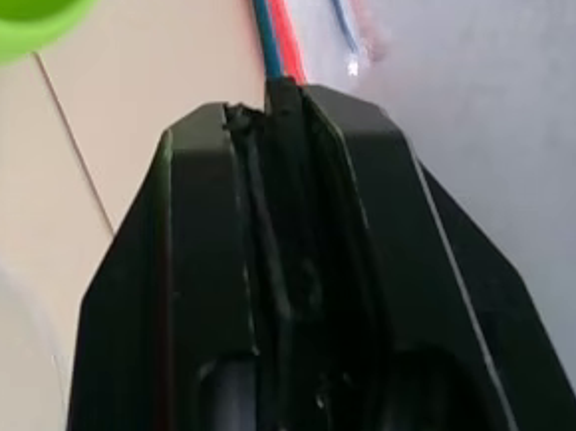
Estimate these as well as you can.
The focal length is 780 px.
In this image, the depth of point 74,78 is roughly 14 inches.
Depth comparison of point 66,94 and point 259,203: the farther is point 66,94.
Looking through the camera, point 344,288 is about 3 inches away.
